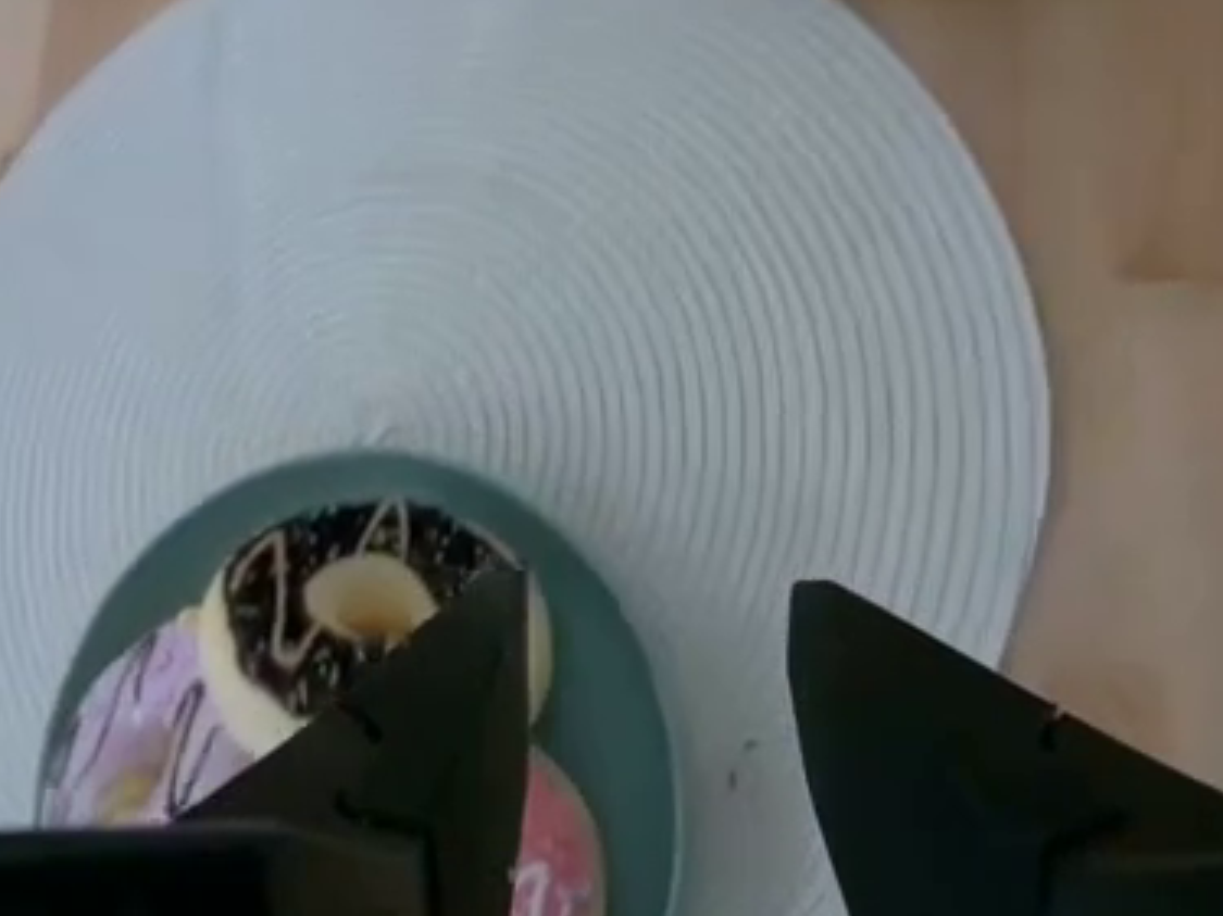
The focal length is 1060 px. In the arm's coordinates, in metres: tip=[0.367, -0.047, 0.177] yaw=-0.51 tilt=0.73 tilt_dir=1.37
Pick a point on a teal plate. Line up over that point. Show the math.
Teal plate: pixel (601, 731)
Spot straight below the gripper: (797, 727)
Gap right in the image ≈ -0.048 m
Gap up in the image ≈ 0.000 m
Image right, in the arm's axes = (cos(yaw), sin(yaw)) = (cos(-0.51), sin(-0.51)) = (0.873, -0.488)
Image up, in the arm's axes = (-sin(yaw), cos(yaw)) = (0.488, 0.873)
Move = gap right × image right + gap up × image up = -0.048 × (0.873, -0.488) + 0.000 × (0.488, 0.873) = (-0.042, 0.023) m
Goal = tip + move = (0.367, -0.047) + (-0.042, 0.023) = (0.325, -0.024) m
Length of the move = √((-0.042)² + 0.023²) = 0.048 m
Lined up before the move (within 0.02 m)? 0.048 ≥ 0.02, so no
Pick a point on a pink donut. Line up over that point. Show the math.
Pink donut: pixel (556, 885)
Spot straight below the gripper: (797, 727)
Gap right in the image ≈ -0.056 m
Gap up in the image ≈ -0.036 m
Image right, in the arm's axes = (cos(yaw), sin(yaw)) = (cos(-0.51), sin(-0.51)) = (0.873, -0.488)
Image up, in the arm's axes = (-sin(yaw), cos(yaw)) = (0.488, 0.873)
Move = gap right × image right + gap up × image up = -0.056 × (0.873, -0.488) + (-0.036) × (0.488, 0.873) = (-0.066, -0.004) m
Goal = tip + move = (0.367, -0.047) + (-0.066, -0.004) = (0.301, -0.051) m
Length of the move = √((-0.066)² + (-0.004)²) = 0.066 m
Lined up before the move (within 0.02 m)? 0.066 ≥ 0.02, so no
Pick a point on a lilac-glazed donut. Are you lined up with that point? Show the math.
Lilac-glazed donut: pixel (151, 754)
Spot straight below the gripper: (797, 727)
Gap right in the image ≈ -0.155 m
Gap up in the image ≈ -0.007 m
Image right, in the arm's axes = (cos(yaw), sin(yaw)) = (cos(-0.51), sin(-0.51)) = (0.873, -0.488)
Image up, in the arm's axes = (-sin(yaw), cos(yaw)) = (0.488, 0.873)
Move = gap right × image right + gap up × image up = -0.155 × (0.873, -0.488) + (-0.007) × (0.488, 0.873) = (-0.139, 0.070) m
Goal = tip + move = (0.367, -0.047) + (-0.139, 0.070) = (0.228, 0.023) m
Length of the move = √((-0.139)² + 0.070²) = 0.156 m
Lined up (within 0.02 m)? 0.156 ≥ 0.02, so no
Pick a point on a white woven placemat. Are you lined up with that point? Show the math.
White woven placemat: pixel (507, 200)
Spot straight below the gripper: (797, 727)
Gap right in the image ≈ -0.075 m
Gap up in the image ≈ 0.156 m
Image right, in the arm's axes = (cos(yaw), sin(yaw)) = (cos(-0.51), sin(-0.51)) = (0.873, -0.488)
Image up, in the arm's axes = (-sin(yaw), cos(yaw)) = (0.488, 0.873)
Move = gap right × image right + gap up × image up = -0.075 × (0.873, -0.488) + 0.156 × (0.488, 0.873) = (0.011, 0.173) m
Goal = tip + move = (0.367, -0.047) + (0.011, 0.173) = (0.378, 0.126) m
Length of the move = √(0.011² + 0.173²) = 0.173 m
Lined up (within 0.02 m)? 0.173 ≥ 0.02, so no
